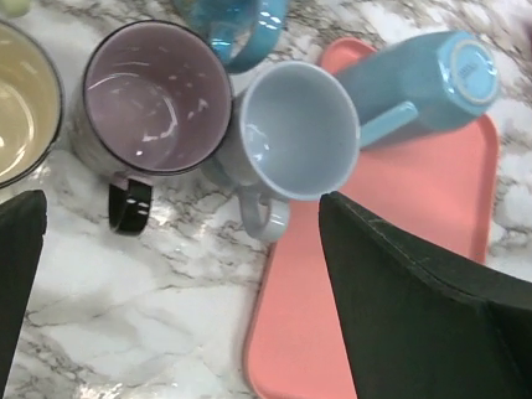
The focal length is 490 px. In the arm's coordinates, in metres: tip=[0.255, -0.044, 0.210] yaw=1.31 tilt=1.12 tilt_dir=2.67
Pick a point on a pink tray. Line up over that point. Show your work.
Pink tray: pixel (430, 185)
Where the gripper would land: (77, 224)
Error right in the picture ≈ 0.321 m
Error up in the picture ≈ 0.039 m
Picture right, in the arm's axes = (cos(yaw), sin(yaw)) = (cos(1.31), sin(1.31)) = (0.258, 0.966)
Picture up, in the arm's axes = (-sin(yaw), cos(yaw)) = (-0.966, 0.258)
Move = error right · picture right + error up · picture up = 0.321 · (0.258, 0.966) + 0.039 · (-0.966, 0.258) = (0.045, 0.320) m
New position = tip + move = (0.255, -0.044) + (0.045, 0.320) = (0.300, 0.276) m
Distance to move = √(0.045² + 0.320²) = 0.323 m
Already lined up (within 0.02 m)? 0.323 ≥ 0.02, so no
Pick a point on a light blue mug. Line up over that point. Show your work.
Light blue mug: pixel (430, 83)
Where the gripper would land: (77, 224)
Error right in the picture ≈ 0.218 m
Error up in the picture ≈ 0.094 m
Picture right, in the arm's axes = (cos(yaw), sin(yaw)) = (cos(1.31), sin(1.31)) = (0.258, 0.966)
Picture up, in the arm's axes = (-sin(yaw), cos(yaw)) = (-0.966, 0.258)
Move = error right · picture right + error up · picture up = 0.218 · (0.258, 0.966) + 0.094 · (-0.966, 0.258) = (-0.035, 0.235) m
New position = tip + move = (0.255, -0.044) + (-0.035, 0.235) = (0.220, 0.191) m
Distance to move = √((-0.035)² + 0.235²) = 0.238 m
Already lined up (within 0.02 m)? 0.238 ≥ 0.02, so no
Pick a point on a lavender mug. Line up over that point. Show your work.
Lavender mug: pixel (150, 114)
Where the gripper would land: (77, 224)
Error right in the picture ≈ 0.047 m
Error up in the picture ≈ 0.079 m
Picture right, in the arm's axes = (cos(yaw), sin(yaw)) = (cos(1.31), sin(1.31)) = (0.258, 0.966)
Picture up, in the arm's axes = (-sin(yaw), cos(yaw)) = (-0.966, 0.258)
Move = error right · picture right + error up · picture up = 0.047 · (0.258, 0.966) + 0.079 · (-0.966, 0.258) = (-0.064, 0.066) m
New position = tip + move = (0.255, -0.044) + (-0.064, 0.066) = (0.191, 0.022) m
Distance to move = √((-0.064)² + 0.066²) = 0.092 m
Already lined up (within 0.02 m)? 0.092 ≥ 0.02, so no
